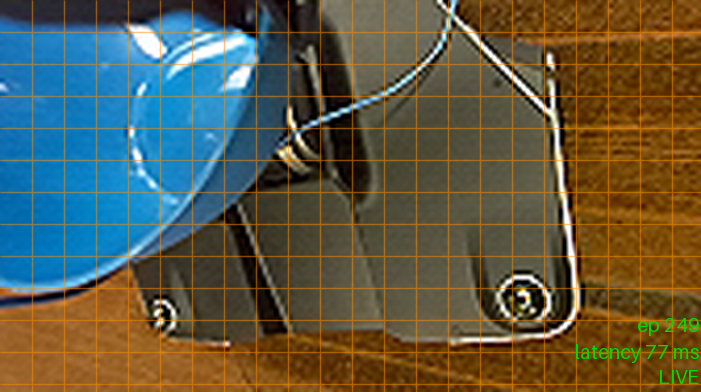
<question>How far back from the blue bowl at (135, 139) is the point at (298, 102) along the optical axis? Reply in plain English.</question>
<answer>The point at (298, 102) sits 9.1 inches further back.</answer>
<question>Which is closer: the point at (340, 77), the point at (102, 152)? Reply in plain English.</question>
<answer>The point at (102, 152) is the nearer one.</answer>
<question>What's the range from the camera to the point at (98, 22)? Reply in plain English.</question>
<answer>The point at (98, 22) sits about 3.0 inches away.</answer>
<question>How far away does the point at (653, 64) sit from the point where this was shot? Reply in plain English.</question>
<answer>It's roughly 23.2 inches from the lens.</answer>
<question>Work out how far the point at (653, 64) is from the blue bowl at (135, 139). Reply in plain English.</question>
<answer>28.6 inches</answer>
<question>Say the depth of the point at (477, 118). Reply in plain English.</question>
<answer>The camera is 15.5 inches from the point at (477, 118).</answer>
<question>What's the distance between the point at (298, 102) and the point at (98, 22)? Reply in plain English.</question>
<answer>About 13.3 inches.</answer>
